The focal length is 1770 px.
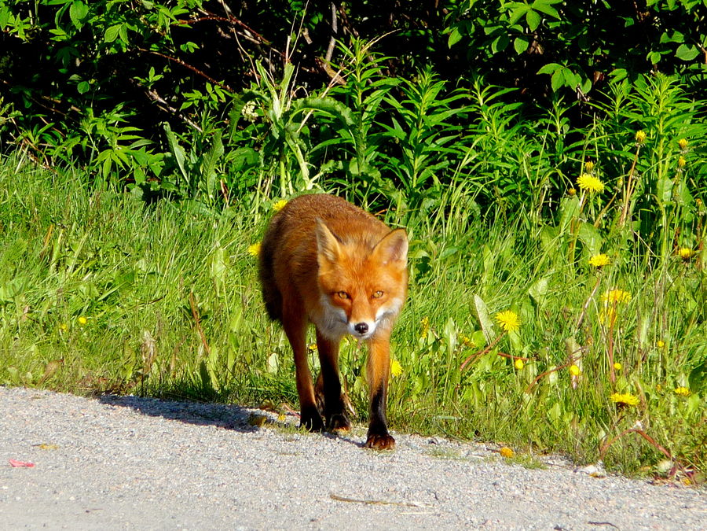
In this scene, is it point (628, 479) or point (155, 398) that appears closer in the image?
point (628, 479)

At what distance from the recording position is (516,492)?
7687 millimetres

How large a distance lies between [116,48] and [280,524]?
476 inches

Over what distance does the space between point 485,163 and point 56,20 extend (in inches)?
179

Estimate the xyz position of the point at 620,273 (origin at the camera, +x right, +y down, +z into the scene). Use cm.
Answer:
(209, 6, 1387)

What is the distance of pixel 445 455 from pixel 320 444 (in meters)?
0.76

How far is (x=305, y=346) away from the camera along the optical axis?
11023 mm

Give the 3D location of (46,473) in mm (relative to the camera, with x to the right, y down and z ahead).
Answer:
(-1350, 916, 7777)

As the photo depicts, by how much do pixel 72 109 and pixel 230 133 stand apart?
4279 mm

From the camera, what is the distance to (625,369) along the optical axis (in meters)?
10.2

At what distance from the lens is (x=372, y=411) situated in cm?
1014

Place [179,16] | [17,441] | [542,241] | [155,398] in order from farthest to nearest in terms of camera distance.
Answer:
[179,16]
[542,241]
[155,398]
[17,441]

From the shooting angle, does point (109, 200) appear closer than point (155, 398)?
No

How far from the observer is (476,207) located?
17.2 m

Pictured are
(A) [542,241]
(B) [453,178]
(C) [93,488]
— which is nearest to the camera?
(C) [93,488]

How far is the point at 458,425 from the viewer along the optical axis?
1059 centimetres

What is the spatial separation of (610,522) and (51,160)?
55.5 ft

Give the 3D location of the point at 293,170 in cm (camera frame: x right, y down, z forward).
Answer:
(-63, -100, 1866)

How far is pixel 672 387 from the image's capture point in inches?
396

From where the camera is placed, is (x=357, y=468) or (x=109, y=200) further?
(x=109, y=200)

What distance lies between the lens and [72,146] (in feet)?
67.8

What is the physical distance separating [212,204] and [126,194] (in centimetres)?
152

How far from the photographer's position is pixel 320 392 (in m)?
11.9
